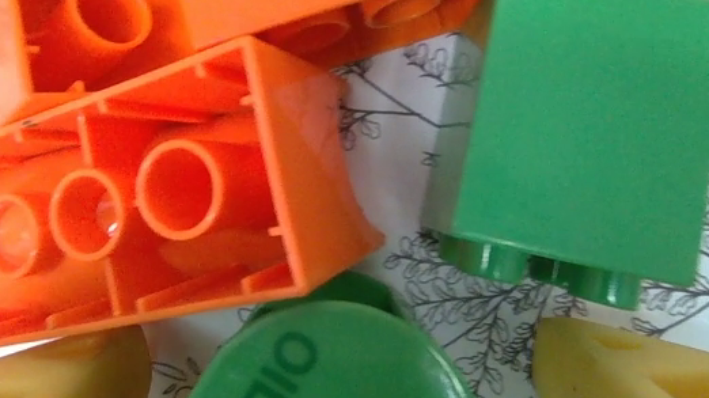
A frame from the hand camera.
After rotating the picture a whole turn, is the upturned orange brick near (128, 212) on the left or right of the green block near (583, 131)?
left
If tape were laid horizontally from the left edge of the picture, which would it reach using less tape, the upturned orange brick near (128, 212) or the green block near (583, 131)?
the upturned orange brick
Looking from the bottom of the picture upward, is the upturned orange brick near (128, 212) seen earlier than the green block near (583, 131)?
yes
